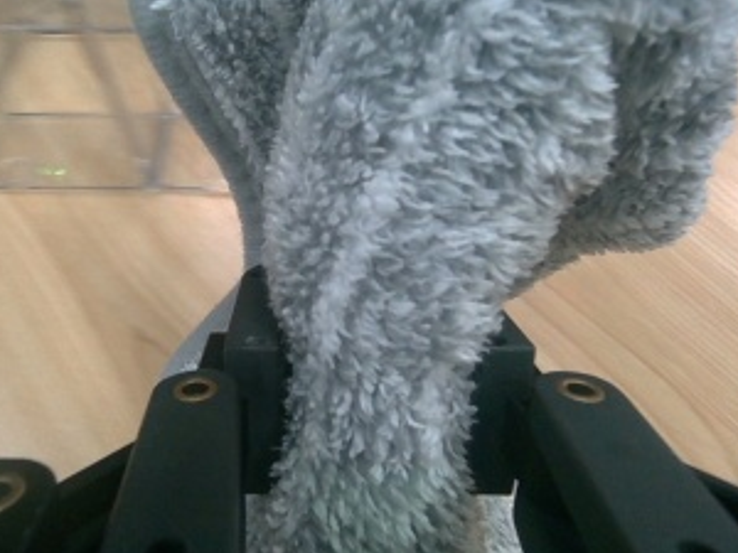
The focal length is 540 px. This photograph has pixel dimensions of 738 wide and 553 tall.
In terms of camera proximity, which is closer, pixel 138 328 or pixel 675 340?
pixel 138 328

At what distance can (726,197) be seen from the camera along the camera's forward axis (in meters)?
0.244

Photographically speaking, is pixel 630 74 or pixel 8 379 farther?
pixel 8 379

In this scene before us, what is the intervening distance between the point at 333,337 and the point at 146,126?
7.99 inches

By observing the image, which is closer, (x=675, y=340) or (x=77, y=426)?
(x=77, y=426)

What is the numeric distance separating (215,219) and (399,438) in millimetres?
162

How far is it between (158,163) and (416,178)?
190 millimetres

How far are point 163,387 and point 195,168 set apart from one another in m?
0.174

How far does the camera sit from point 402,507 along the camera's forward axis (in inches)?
2.93

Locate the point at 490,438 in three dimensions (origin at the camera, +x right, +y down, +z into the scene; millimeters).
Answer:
(17, 23, 79)

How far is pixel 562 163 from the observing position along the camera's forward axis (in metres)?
0.065

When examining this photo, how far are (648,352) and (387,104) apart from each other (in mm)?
179

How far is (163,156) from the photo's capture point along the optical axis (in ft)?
0.742

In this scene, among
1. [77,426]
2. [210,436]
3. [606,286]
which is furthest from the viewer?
[606,286]

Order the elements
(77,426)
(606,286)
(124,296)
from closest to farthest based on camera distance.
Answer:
(77,426) → (124,296) → (606,286)

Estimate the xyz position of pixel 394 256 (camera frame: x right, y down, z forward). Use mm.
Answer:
(3, -2, 68)

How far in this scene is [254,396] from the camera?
7.5 centimetres

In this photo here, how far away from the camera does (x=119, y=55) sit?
0.251 m

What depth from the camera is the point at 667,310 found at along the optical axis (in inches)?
8.49

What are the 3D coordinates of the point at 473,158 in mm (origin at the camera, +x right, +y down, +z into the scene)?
(12, -14, 65)

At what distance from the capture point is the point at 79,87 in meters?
0.240

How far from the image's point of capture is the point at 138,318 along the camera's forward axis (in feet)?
0.628
